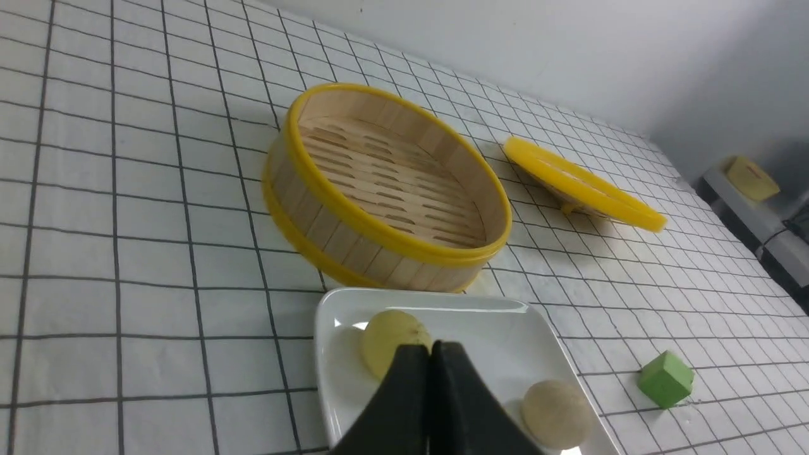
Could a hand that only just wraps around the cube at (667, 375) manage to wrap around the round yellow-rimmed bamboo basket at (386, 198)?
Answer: No
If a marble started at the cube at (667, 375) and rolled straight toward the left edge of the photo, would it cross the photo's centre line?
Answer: Yes
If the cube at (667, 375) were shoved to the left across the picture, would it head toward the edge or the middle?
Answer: The middle
